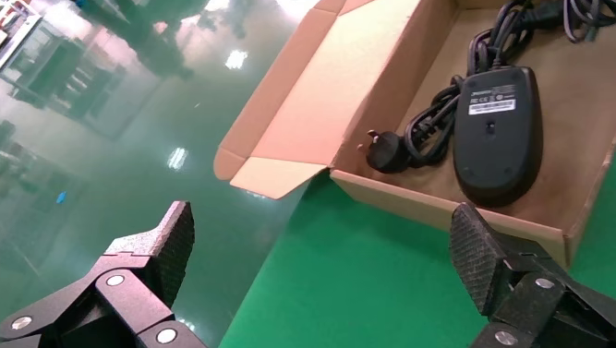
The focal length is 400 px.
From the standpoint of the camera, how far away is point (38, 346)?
81 millimetres

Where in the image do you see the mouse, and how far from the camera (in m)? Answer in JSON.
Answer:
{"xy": [497, 134], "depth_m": 0.278}

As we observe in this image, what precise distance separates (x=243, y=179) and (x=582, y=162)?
11.98 inches

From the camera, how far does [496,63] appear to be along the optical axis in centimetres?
34.2

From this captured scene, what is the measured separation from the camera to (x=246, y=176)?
1.441 ft

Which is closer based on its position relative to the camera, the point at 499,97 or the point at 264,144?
the point at 499,97

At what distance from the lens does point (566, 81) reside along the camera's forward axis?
0.319m

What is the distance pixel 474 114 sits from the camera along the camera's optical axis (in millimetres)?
296

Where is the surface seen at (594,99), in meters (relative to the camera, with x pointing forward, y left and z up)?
(0.301, -0.210, 0.055)

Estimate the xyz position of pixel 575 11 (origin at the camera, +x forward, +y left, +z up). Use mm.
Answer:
(299, -193, 117)

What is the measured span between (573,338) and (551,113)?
0.857 feet

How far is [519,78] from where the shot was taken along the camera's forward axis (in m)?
0.283

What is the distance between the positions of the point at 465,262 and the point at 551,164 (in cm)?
19.7

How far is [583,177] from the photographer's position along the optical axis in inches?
11.01

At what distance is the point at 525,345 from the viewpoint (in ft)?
0.267

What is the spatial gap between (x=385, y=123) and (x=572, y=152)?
15.2 centimetres

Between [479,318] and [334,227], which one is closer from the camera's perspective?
[479,318]
